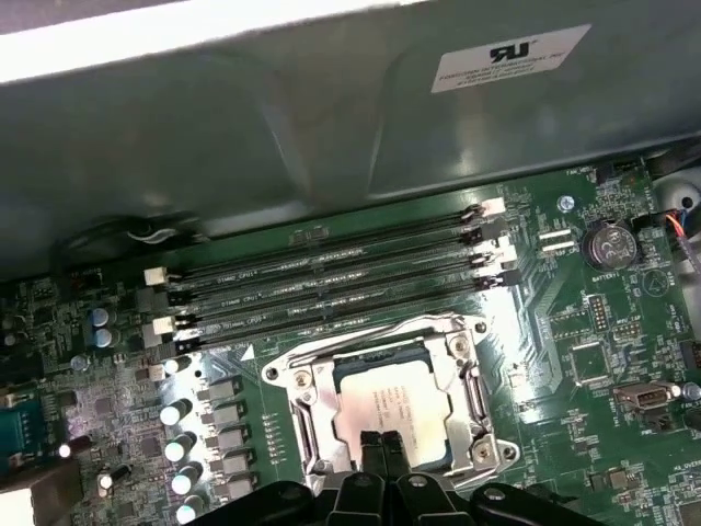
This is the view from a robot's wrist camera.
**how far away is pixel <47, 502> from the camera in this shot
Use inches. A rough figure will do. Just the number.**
6

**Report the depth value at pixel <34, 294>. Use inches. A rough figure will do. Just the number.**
8

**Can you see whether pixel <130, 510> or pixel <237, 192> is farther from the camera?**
pixel <130, 510>

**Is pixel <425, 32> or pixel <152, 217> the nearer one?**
pixel <425, 32>

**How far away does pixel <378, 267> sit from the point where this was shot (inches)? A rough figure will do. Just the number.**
8

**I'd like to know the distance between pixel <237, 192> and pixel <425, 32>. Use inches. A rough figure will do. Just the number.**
4

